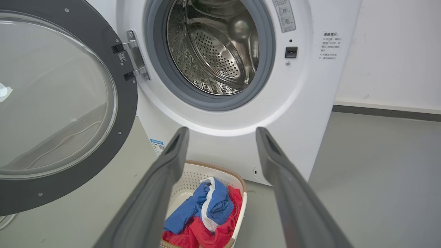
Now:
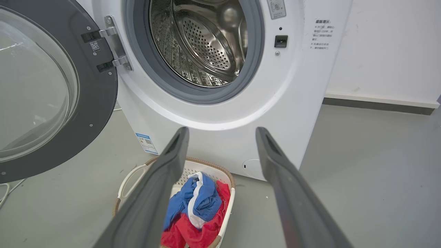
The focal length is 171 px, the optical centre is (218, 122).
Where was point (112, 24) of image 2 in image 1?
[133, 38]
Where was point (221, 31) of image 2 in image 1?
[231, 41]
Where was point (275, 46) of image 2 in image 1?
[286, 56]
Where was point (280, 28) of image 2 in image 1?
[290, 40]
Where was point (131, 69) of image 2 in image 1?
[148, 79]
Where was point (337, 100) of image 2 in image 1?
[347, 107]
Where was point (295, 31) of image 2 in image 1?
[304, 43]
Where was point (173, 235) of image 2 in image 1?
[187, 237]
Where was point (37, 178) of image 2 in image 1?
hidden
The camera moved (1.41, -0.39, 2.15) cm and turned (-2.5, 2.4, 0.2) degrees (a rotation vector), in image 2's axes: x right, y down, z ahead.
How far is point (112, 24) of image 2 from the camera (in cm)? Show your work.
In image 1: (133, 38)
Lens distortion: small
Without the rotation = (133, 38) rotated by (2.5, -2.4, -0.2) degrees = (121, 27)
Shift in x = 121 − 112 = 9 px, too small to triangulate
Estimated depth ≈ 41.8 cm
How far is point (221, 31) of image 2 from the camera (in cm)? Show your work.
In image 1: (231, 41)
Lens distortion: small
Without the rotation = (231, 41) rotated by (2.5, -2.4, -0.2) degrees = (224, 32)
Shift in x = 224 − 221 = 3 px, too small to triangulate
Estimated depth ≈ 69.6 cm
